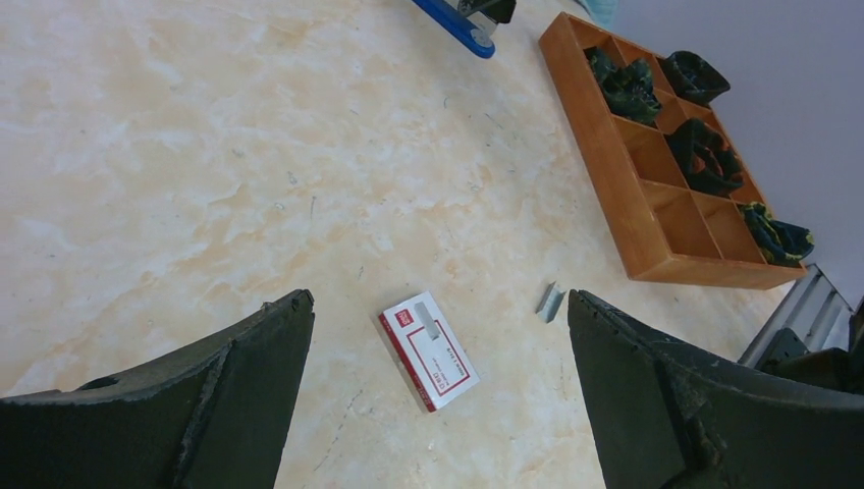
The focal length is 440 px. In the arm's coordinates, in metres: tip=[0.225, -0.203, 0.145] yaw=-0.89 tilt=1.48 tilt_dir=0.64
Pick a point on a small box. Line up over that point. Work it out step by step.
Small box: at (442, 372)
Spot straight below the gripper: (338, 398)
Offset right in the picture: about 0.060 m
Offset up in the picture: about 0.021 m
Picture right, in the arm's axes = (cos(yaw), sin(yaw)) = (cos(-0.89), sin(-0.89)) = (0.629, -0.777)
Picture up, in the arm's axes = (-sin(yaw), cos(yaw)) = (0.777, 0.629)
Move = offset right * picture right + offset up * picture up = 0.060 * (0.629, -0.777) + 0.021 * (0.777, 0.629) = (0.054, -0.033) m
New position = tip + move = (0.225, -0.203) + (0.054, -0.033) = (0.279, -0.236) m
Length of the move = sqrt(0.054^2 + (-0.033)^2) = 0.063 m
Already lined up (within 0.02 m)? 0.063 >= 0.02, so no
